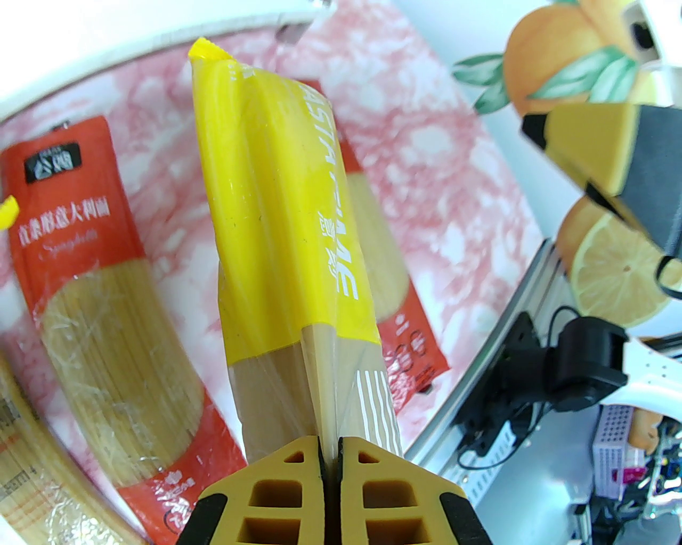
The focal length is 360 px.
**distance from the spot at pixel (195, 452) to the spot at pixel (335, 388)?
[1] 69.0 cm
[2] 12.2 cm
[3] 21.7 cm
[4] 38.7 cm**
2

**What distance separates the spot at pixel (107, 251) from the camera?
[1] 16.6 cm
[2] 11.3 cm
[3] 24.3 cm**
1

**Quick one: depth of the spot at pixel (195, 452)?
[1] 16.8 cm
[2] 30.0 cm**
1

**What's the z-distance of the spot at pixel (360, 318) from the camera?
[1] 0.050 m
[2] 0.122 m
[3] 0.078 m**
2

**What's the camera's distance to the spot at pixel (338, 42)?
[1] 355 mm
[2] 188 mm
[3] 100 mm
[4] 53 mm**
1

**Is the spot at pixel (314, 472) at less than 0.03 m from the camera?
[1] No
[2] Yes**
1

